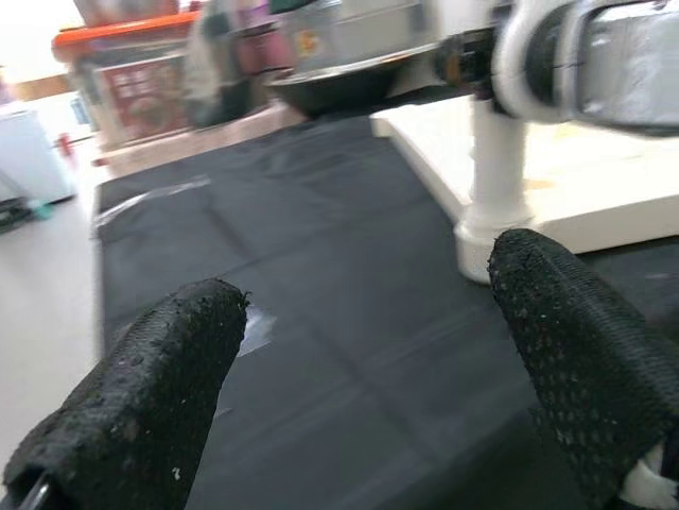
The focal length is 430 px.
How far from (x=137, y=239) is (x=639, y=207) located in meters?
0.496

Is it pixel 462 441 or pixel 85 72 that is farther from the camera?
pixel 85 72

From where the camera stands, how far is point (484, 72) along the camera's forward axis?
24.2cm

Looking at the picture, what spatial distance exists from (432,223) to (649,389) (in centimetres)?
37.3

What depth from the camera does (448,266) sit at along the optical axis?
0.357 metres

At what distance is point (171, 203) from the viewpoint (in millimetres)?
595

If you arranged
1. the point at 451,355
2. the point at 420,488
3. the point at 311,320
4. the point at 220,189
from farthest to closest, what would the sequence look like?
the point at 220,189 > the point at 311,320 > the point at 451,355 > the point at 420,488

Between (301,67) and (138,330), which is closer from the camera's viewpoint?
(138,330)

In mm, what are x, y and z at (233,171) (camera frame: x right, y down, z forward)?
(-173, -126, 675)

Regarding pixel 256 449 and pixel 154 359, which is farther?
pixel 256 449

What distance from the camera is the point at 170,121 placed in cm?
108.7

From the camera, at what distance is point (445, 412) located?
235 mm

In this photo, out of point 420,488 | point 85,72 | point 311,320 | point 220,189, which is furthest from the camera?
point 85,72

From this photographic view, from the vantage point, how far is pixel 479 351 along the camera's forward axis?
270 mm

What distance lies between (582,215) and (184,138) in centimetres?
100.0

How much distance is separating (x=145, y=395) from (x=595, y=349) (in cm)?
6.5

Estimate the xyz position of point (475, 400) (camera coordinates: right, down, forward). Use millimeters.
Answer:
(72, 81, 239)

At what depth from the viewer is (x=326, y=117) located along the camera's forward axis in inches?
35.40

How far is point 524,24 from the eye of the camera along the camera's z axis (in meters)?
0.205

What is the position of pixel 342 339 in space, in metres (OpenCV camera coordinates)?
(-0.002, 0.059, 0.300)

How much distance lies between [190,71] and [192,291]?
1.151 m

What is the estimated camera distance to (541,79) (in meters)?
0.206

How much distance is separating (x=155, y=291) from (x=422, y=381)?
26.3cm
